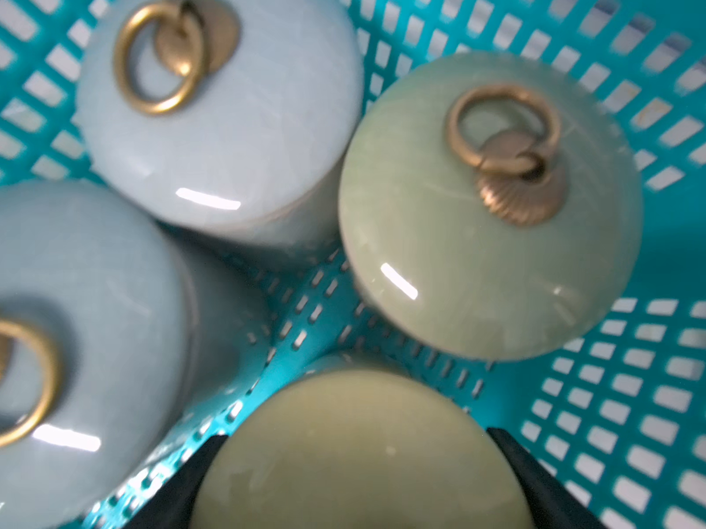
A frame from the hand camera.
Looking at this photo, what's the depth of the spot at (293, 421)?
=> 6.2 cm.
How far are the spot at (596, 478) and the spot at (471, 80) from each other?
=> 13.2 cm.
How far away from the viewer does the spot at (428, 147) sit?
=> 7.0 cm.
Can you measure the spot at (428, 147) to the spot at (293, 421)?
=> 6.5 cm.
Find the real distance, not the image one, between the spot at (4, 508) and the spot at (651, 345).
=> 19.2 cm.
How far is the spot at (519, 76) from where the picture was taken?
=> 7.5 cm.
